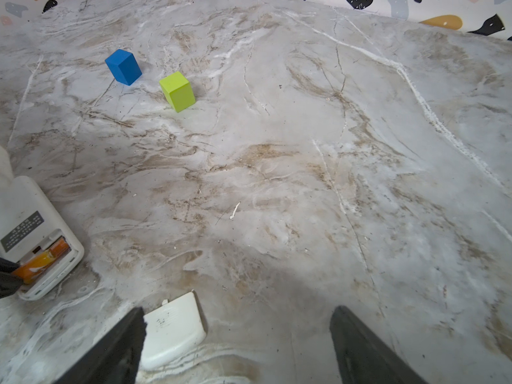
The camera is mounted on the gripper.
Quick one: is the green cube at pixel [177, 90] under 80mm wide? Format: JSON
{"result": true}
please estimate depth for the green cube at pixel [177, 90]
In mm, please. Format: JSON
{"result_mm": 269}
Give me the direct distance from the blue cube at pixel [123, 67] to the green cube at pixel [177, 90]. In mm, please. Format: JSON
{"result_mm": 108}
